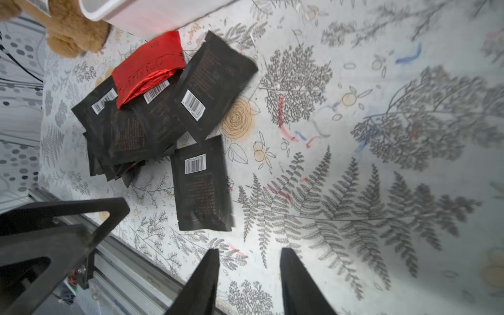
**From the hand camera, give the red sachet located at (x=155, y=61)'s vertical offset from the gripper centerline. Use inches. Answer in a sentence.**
Move 3.5 in up.

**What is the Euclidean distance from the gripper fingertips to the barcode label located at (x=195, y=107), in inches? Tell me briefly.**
Looks like 5.8 in.

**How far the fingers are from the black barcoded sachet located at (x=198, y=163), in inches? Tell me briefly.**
Looks like 4.8 in.

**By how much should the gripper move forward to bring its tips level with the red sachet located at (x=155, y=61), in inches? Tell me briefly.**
6.3 in along the approach axis.

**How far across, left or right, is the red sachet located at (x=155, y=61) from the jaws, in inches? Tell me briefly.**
About 4.3 in to the left.

